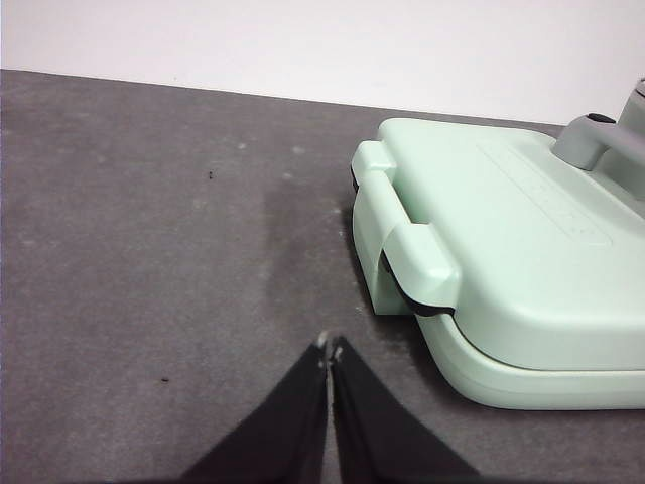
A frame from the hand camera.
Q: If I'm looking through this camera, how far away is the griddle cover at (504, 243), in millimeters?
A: 243 mm.
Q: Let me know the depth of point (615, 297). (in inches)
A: 8.5 in.
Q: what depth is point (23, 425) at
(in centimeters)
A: 21.3 cm.
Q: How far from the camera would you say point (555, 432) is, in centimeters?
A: 25.4 cm.
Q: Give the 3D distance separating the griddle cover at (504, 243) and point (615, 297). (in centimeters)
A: 5.6 cm.
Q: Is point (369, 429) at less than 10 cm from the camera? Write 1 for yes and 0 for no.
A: 1
